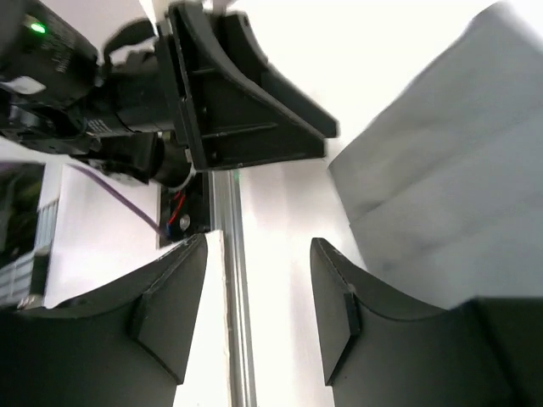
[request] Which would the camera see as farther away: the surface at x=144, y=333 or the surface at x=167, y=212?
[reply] the surface at x=167, y=212
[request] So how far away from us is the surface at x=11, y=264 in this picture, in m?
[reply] 0.717 m
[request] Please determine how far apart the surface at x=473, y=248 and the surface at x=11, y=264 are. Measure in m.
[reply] 0.864 m
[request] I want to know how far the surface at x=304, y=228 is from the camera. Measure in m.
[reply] 0.352 m
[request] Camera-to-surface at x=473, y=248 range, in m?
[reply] 0.247 m
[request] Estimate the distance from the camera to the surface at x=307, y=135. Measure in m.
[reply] 0.232 m
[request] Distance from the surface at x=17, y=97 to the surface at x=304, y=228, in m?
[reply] 0.269 m
